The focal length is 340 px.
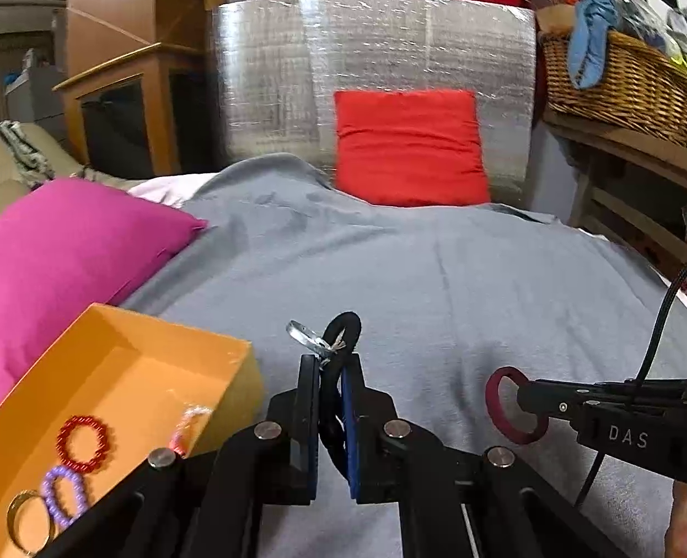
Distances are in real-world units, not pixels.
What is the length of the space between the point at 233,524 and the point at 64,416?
0.317 m

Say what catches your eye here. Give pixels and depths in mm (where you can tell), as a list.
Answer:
- gold ring [28,522]
- red pillow [408,147]: 811 mm
- grey sheet [435,285]: 422 mm
- purple beaded bracelet [63,497]
- magenta pillow [60,257]: 309 mm
- wicker basket [617,75]

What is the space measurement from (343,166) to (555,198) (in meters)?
0.754

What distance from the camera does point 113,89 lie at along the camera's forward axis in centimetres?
69.5

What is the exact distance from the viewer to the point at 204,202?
575mm

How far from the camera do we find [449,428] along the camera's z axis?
9.45 inches

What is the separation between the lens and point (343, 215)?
0.607 metres

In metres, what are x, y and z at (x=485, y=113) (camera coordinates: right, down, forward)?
(0.432, -0.492, 0.871)

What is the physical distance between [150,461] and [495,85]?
1.093 metres

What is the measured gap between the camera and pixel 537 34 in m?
0.675

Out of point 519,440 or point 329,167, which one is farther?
point 329,167

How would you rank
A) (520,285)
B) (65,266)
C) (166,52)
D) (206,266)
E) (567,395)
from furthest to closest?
(166,52) → (206,266) → (520,285) → (65,266) → (567,395)

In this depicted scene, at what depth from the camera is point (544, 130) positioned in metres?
0.889

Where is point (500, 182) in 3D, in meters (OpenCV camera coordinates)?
(0.500, -0.304, 0.967)

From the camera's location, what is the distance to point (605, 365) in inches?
10.97

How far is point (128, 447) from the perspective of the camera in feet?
0.696

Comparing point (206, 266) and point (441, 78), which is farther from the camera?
point (441, 78)

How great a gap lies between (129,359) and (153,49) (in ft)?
2.667
